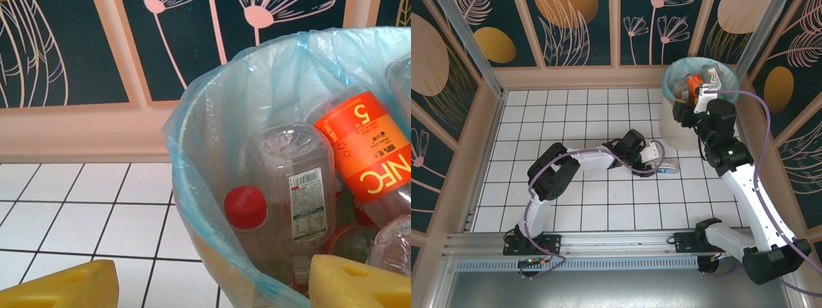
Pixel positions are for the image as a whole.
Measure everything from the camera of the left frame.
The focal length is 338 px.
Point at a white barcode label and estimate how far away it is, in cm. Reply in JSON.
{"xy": [294, 190], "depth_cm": 24.9}
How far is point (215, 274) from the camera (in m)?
0.165
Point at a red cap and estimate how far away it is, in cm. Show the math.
Location: (246, 206)
Edges: (241, 186), (250, 229)
Span in the image = √((250 - 241)² + (229 - 186)²) = 44 px
Real span ≈ 3.1 cm
Distance from the camera = focal length × real span / span in the image = 338 × 3.1 / 44 = 23.8 cm
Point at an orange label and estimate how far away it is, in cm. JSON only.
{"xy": [371, 157], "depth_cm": 25.2}
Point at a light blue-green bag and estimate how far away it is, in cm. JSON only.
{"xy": [256, 71], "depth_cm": 28.9}
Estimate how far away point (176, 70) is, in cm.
55.0
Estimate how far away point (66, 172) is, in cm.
66.5
